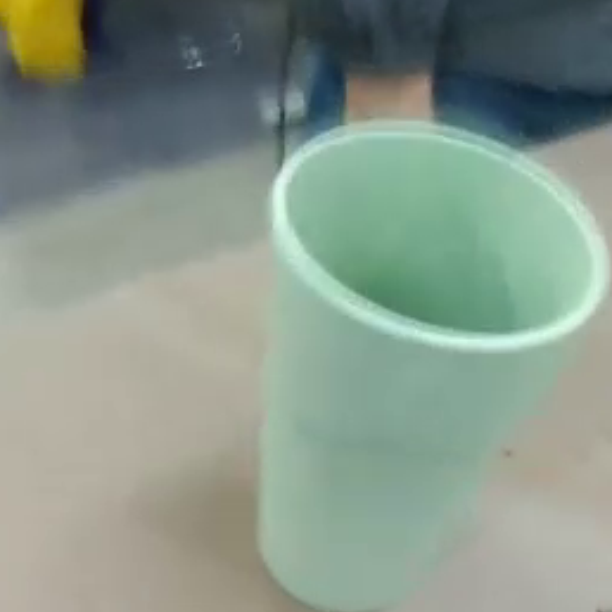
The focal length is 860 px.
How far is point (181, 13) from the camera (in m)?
2.246
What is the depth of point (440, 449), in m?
0.222
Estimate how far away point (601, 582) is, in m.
0.337
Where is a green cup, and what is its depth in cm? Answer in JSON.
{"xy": [423, 375], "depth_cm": 19.7}
